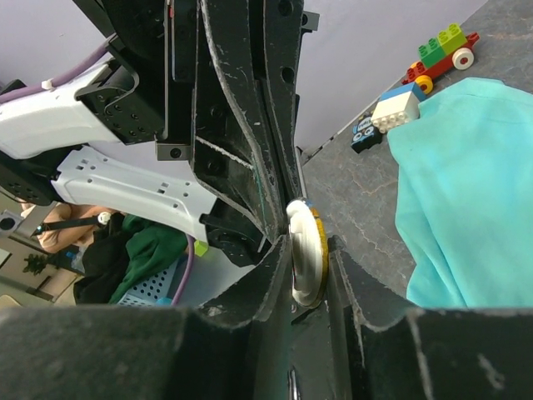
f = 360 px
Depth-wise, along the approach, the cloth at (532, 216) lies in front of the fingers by 10.1 cm.
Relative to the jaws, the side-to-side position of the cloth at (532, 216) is 18.8 cm right.
